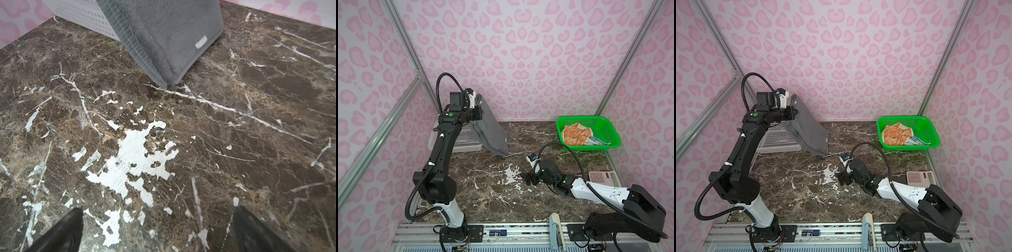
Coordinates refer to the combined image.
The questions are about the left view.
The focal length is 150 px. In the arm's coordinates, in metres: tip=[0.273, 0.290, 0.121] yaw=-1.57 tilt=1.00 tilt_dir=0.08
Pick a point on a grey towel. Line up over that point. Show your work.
Grey towel: pixel (167, 31)
Where the gripper would land: (166, 218)
Gap right in the picture ≈ 0.016 m
Gap up in the picture ≈ 0.251 m
Picture right, in the arm's axes = (cos(yaw), sin(yaw)) = (cos(-1.57), sin(-1.57)) = (0.001, -1.000)
Picture up, in the arm's axes = (-sin(yaw), cos(yaw)) = (1.000, 0.001)
Move = gap right × picture right + gap up × picture up = 0.016 × (0.001, -1.000) + 0.251 × (1.000, 0.001) = (0.251, -0.016) m
New position = tip + move = (0.273, 0.290) + (0.251, -0.016) = (0.524, 0.274) m
Length of the move = √(0.251² + (-0.016)²) = 0.252 m
Lined up already (within 0.02 m)? 0.252 ≥ 0.02, so no
